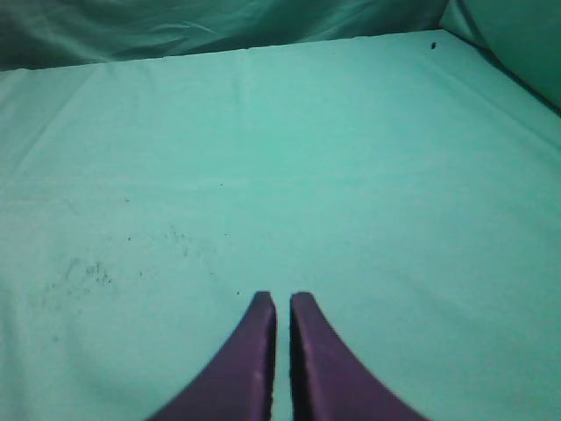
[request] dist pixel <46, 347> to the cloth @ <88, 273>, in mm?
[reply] 60mm
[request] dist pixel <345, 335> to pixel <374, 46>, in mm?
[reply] 463mm
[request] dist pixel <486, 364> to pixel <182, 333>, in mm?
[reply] 173mm
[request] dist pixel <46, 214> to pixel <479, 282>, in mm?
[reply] 349mm
